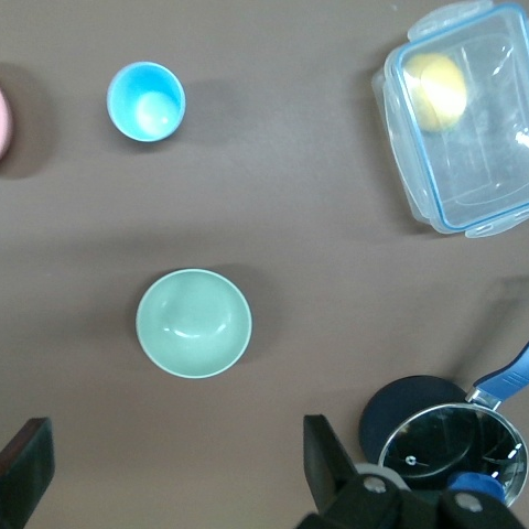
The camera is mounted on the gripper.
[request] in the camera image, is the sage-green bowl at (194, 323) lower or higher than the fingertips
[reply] The sage-green bowl at (194, 323) is higher in the camera image.
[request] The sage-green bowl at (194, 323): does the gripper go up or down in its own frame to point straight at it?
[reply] Move down.
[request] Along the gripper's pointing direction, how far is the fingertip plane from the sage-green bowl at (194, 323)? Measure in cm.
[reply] The sage-green bowl: 38.7 cm.
